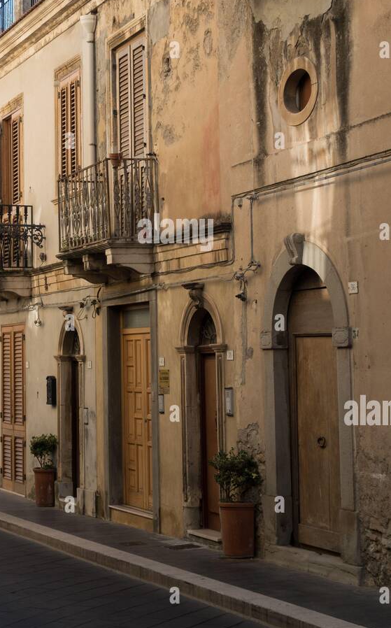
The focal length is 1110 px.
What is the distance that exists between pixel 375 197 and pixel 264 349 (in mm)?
2380

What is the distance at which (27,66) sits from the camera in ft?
59.9

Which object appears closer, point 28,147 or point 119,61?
point 119,61

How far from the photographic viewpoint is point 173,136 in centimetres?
1314

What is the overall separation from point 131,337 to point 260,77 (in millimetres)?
4645

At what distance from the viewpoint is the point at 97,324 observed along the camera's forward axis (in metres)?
15.3

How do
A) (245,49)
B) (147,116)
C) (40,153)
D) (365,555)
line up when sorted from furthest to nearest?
(40,153)
(147,116)
(245,49)
(365,555)

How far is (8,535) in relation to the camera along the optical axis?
14.2 meters

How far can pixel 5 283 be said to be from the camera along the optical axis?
17.8m

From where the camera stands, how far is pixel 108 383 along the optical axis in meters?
14.9

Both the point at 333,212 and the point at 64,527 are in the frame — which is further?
the point at 64,527

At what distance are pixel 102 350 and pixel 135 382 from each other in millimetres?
861

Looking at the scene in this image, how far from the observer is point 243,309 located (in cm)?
1152

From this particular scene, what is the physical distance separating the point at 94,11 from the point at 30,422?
6.66m

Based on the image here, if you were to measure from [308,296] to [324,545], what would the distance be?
235 centimetres

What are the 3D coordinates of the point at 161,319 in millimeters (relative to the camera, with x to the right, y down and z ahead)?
(-415, 71, 13378)

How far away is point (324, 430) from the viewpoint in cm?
1047

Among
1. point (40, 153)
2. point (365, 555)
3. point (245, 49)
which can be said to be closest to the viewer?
point (365, 555)

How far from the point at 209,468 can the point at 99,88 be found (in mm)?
5732

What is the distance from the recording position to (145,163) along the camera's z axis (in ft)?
45.3

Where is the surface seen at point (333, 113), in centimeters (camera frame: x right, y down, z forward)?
(124, -181, 992)

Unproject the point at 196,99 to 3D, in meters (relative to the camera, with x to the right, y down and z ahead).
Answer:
(0.02, -2.46, 12.62)

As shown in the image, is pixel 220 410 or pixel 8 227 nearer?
pixel 220 410
